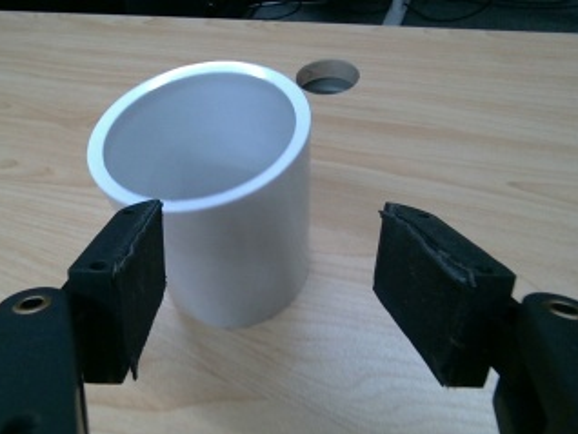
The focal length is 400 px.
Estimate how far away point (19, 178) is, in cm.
29.8
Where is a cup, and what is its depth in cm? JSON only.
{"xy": [219, 209], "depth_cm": 13.0}
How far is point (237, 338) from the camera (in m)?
0.19
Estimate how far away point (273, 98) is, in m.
0.17
